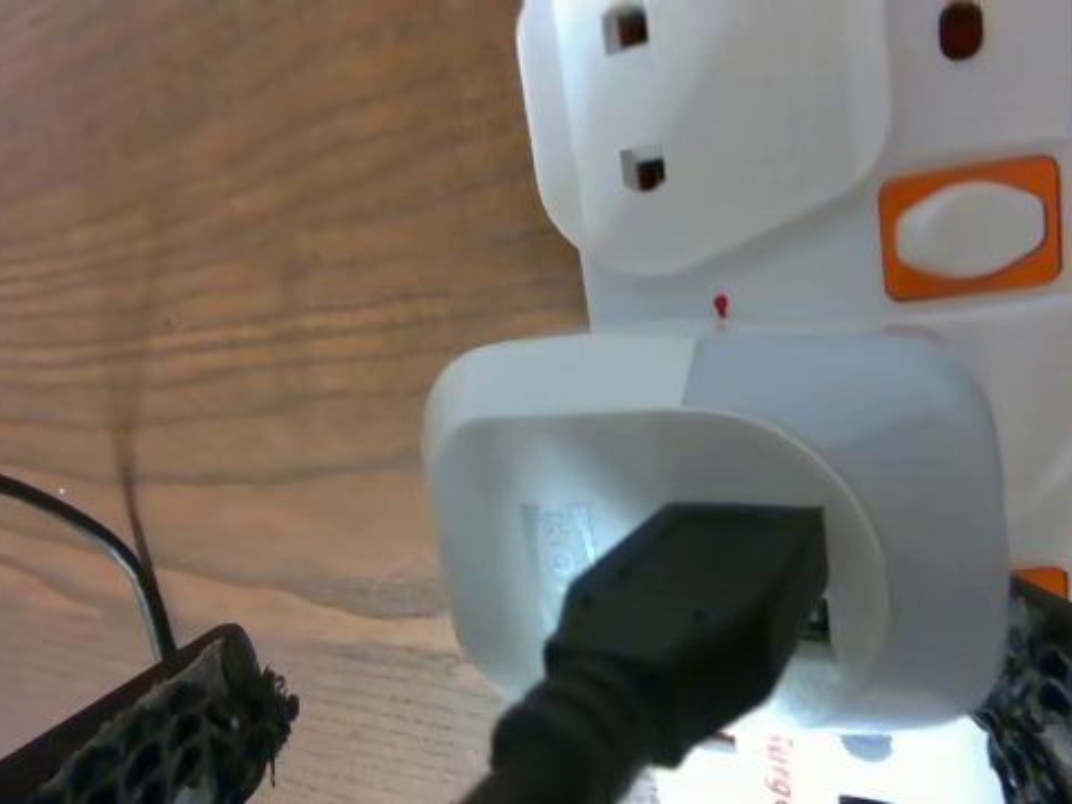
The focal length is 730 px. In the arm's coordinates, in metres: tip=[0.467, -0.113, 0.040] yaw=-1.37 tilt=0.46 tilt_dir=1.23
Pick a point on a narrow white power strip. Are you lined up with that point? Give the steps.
Narrow white power strip: at (1021, 112)
Spot straight below the gripper: (588, 664)
Offset right in the picture ≈ 0.045 m
Offset up in the picture ≈ 0.069 m
Picture right, in the arm's axes = (cos(yaw), sin(yaw)) = (cos(-1.37), sin(-1.37)) = (0.199, -0.980)
Picture up, in the arm's axes = (-sin(yaw), cos(yaw)) = (0.980, 0.199)
Move = offset right × picture right + offset up × picture up = 0.045 × (0.199, -0.980) + 0.069 × (0.980, 0.199) = (0.077, -0.030) m
Target = tip + move = (0.467, -0.113) + (0.077, -0.030) = (0.544, -0.143) m
Distance to move = √(0.077² + (-0.030)²) = 0.083 m
Lined up (within 0.02 m)? 0.083 ≥ 0.02, so no
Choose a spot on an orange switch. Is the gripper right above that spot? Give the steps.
Orange switch: at (970, 231)
Spot straight below the gripper: (588, 664)
Offset right in the picture ≈ 0.041 m
Offset up in the picture ≈ 0.056 m
Picture right, in the arm's axes = (cos(yaw), sin(yaw)) = (cos(-1.37), sin(-1.37)) = (0.199, -0.980)
Picture up, in the arm's axes = (-sin(yaw), cos(yaw)) = (0.980, 0.199)
Move = offset right × picture right + offset up × picture up = 0.041 × (0.199, -0.980) + 0.056 × (0.980, 0.199) = (0.063, -0.029) m
Target = tip + move = (0.467, -0.113) + (0.063, -0.029) = (0.530, -0.142) m
Distance to move = √(0.063² + (-0.029)²) = 0.069 m
Lined up (within 0.02 m)? 0.069 ≥ 0.02, so no
